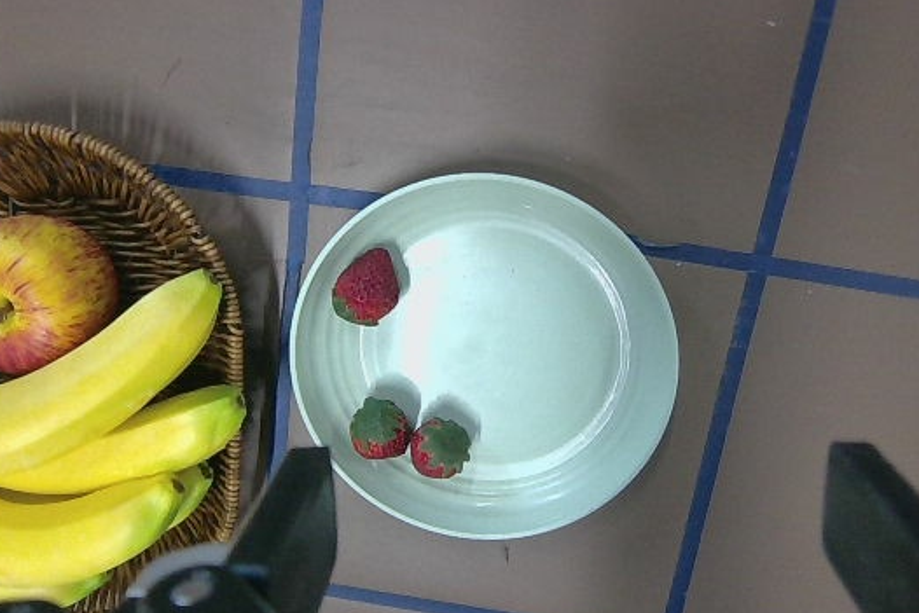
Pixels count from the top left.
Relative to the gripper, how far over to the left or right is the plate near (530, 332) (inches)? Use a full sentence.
The left/right displacement of the plate near (530, 332) relative to the tool tip is 0.5in to the left.
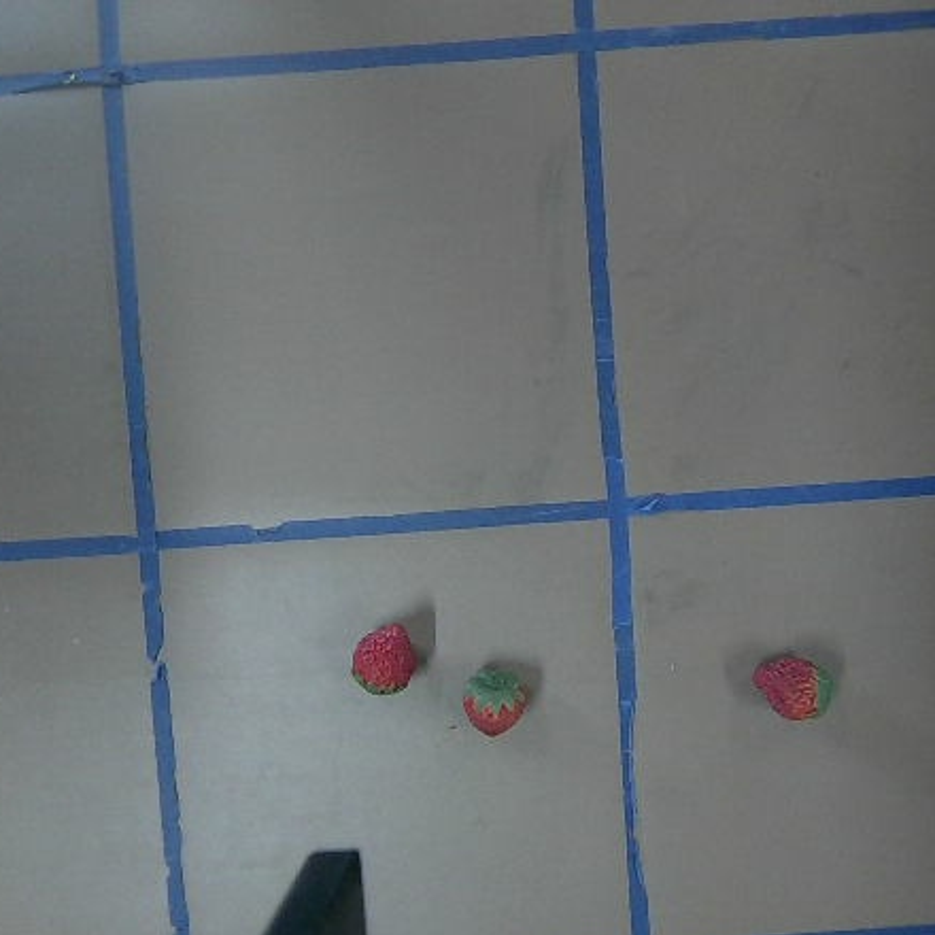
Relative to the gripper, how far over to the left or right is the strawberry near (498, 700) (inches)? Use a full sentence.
The left/right displacement of the strawberry near (498, 700) relative to the tool tip is 2.3in to the left.
